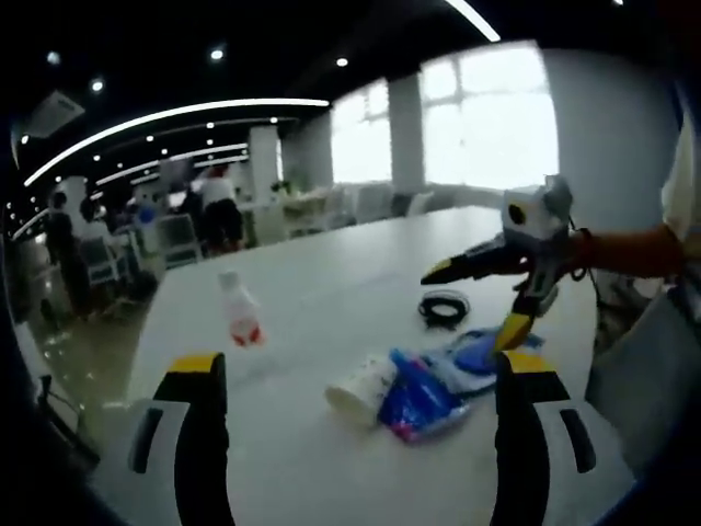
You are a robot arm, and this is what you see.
[request] Say the depth of the spot at (192, 150). Report lengths in feet.
[reply] 14.6 ft.
[request] What distance separates the spot at (362, 198) from the camera? Report lengths in feet.
[reply] 8.3 ft.
[request] How far does the camera sit from the spot at (332, 366)? Report lengths in feet.
[reply] 1.1 ft.
[request] whether the spot at (382, 123) is farther from the viewer than the spot at (501, 153)
(Y/N)
[reply] Y.
[request] Let me know whether the spot at (426, 409) is farther from the camera than 1 ft. (Y/N)
[reply] N.
[request] The spot at (408, 194): less than 6 ft from camera? (Y/N)
[reply] N.
[request] How far apart are the spot at (408, 194) and the spot at (192, 150) in real space, point to point? Report lengths in feet.
[reply] 18.5 ft.
[request] I'm wondering how far the spot at (501, 153) is from the spot at (382, 123). Report lengths in feet.
[reply] 6.5 ft.
